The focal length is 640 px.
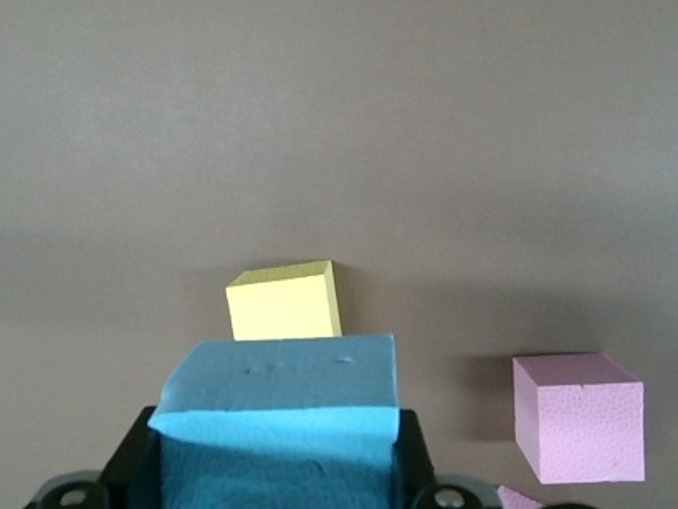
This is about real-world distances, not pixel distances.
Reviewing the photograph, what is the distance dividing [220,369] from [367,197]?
28.3 centimetres

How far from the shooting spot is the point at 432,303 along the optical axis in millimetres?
442

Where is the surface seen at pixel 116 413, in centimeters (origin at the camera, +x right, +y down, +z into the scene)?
(-16.2, 11.6, 46.5)

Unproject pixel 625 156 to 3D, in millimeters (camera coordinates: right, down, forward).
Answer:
(188, -65, 422)

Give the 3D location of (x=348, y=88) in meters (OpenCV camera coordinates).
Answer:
(0.006, -0.111, 0.425)

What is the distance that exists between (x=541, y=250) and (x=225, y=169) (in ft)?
0.723

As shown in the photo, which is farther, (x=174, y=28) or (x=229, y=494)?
(x=174, y=28)

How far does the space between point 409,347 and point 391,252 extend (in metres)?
0.068

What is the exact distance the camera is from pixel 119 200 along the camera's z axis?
44.3 centimetres

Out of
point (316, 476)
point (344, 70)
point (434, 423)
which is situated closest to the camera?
point (316, 476)

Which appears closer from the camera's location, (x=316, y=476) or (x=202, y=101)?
(x=316, y=476)

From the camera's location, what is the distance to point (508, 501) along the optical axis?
0.442 metres

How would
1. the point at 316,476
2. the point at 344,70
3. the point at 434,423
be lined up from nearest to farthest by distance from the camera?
the point at 316,476, the point at 344,70, the point at 434,423

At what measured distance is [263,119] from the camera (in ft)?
1.411

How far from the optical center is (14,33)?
430 millimetres

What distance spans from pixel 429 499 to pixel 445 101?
342 mm

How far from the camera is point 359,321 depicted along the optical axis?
0.446m

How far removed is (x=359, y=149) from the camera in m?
0.430

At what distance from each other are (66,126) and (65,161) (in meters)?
0.024

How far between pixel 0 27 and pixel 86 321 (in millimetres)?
216

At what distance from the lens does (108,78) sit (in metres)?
0.431

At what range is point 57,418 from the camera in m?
0.468

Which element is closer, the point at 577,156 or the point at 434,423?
the point at 577,156
